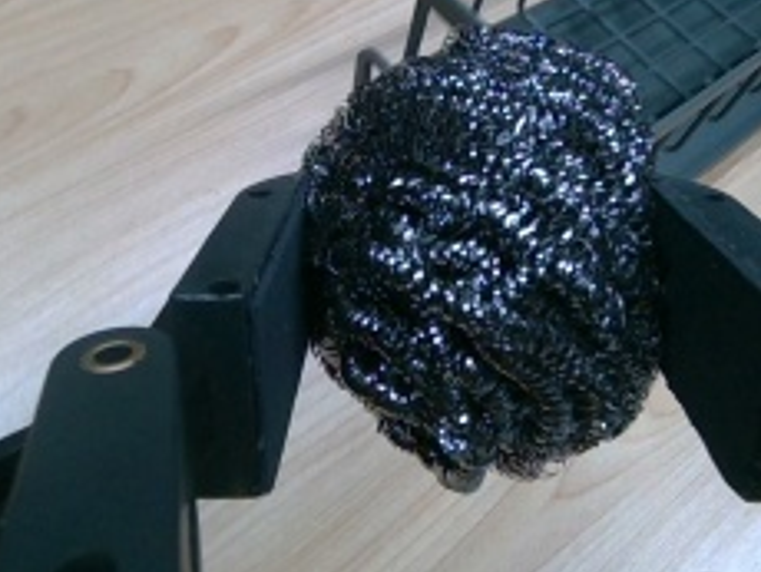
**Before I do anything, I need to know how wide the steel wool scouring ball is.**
4.4 centimetres

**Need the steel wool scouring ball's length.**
6.2 centimetres

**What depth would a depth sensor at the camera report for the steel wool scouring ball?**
8.3 centimetres

